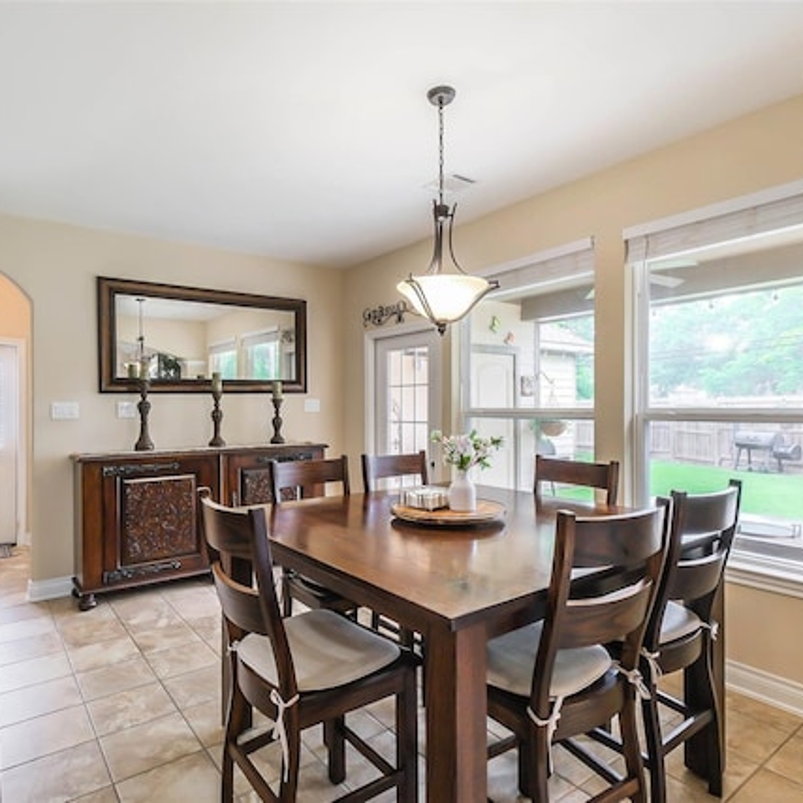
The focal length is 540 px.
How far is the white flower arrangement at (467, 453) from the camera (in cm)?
208.0
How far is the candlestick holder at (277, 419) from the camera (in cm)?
437.1
